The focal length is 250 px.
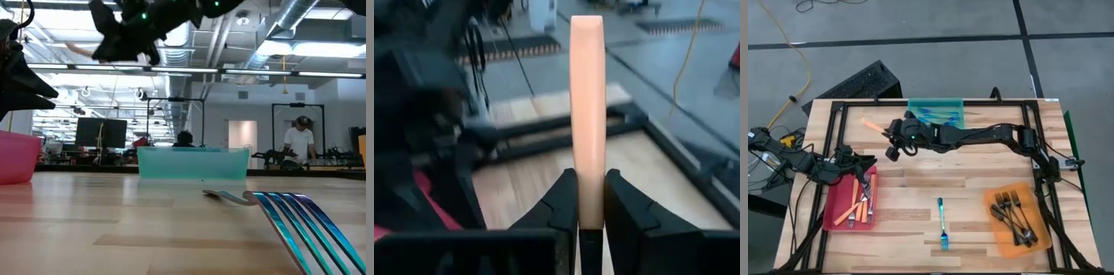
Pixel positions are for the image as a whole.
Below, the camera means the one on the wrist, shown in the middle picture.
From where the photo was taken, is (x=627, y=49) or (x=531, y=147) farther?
(x=627, y=49)

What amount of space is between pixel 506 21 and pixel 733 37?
2.955m

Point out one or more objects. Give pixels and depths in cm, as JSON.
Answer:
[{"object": "orange-handled fork", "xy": [587, 107], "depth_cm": 9.1}]

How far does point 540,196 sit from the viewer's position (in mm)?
369

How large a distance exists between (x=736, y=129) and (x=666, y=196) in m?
1.791

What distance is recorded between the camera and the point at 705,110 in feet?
6.311

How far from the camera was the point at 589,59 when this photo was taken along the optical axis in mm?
90

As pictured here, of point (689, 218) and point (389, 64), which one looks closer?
point (389, 64)

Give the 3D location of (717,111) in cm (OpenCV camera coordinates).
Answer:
(128.0, -21.0, 191.8)

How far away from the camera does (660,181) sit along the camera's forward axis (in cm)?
40.1

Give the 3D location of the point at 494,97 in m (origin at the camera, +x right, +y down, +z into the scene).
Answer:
(-0.513, -0.328, 2.043)

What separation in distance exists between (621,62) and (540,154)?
2.331 metres

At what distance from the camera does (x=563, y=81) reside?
2286mm

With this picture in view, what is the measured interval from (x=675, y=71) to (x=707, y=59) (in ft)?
1.813

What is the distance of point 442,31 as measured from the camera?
200 mm

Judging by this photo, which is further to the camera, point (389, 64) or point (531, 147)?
point (531, 147)

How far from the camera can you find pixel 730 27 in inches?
130.33

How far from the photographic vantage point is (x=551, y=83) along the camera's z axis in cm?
225.0
